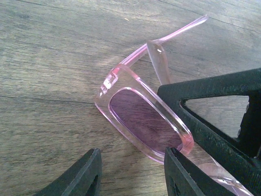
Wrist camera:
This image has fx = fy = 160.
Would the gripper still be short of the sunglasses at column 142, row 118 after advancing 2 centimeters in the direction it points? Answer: Yes.
